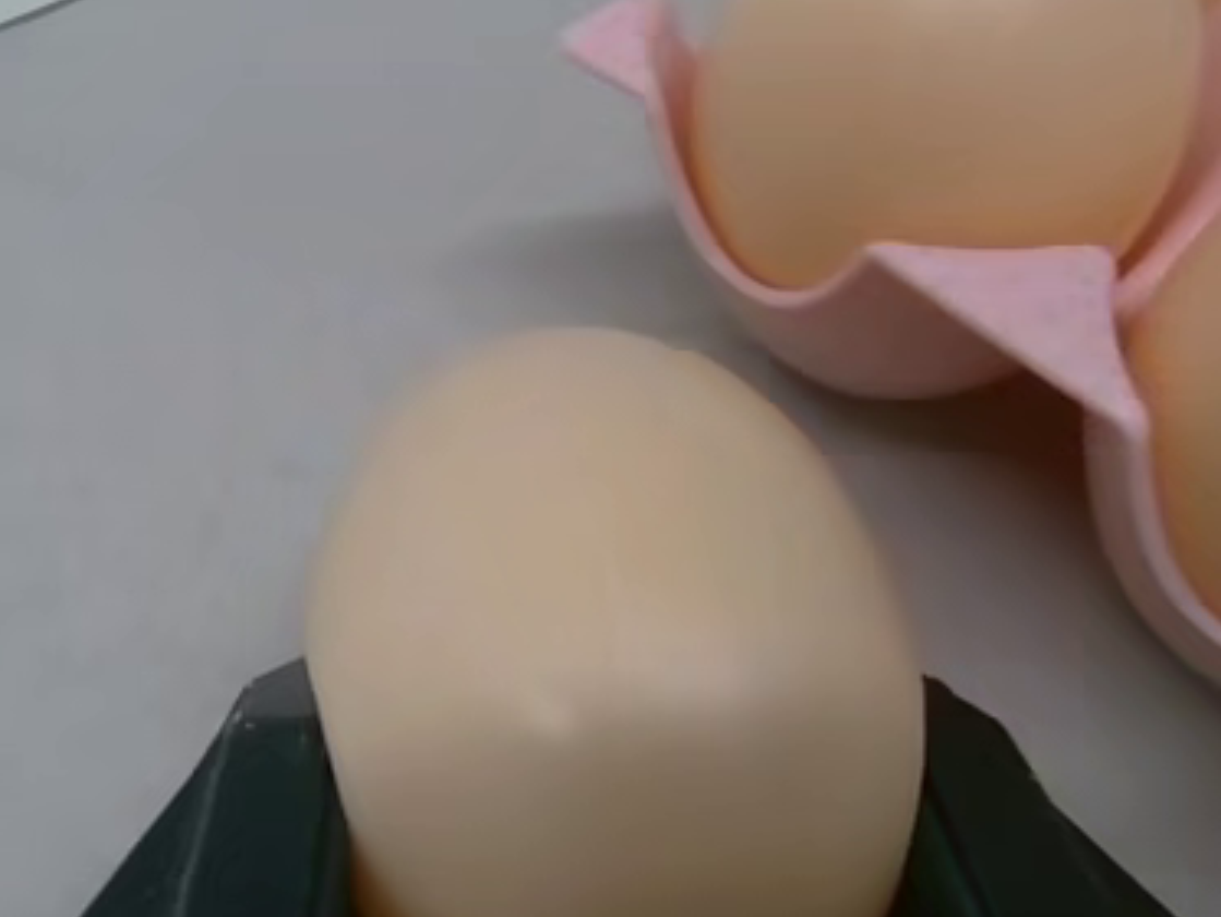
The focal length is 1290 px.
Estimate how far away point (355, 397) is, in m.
0.12
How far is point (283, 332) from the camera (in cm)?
12.0
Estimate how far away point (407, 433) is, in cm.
8.1
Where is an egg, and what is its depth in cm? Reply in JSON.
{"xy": [617, 699], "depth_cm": 6.5}
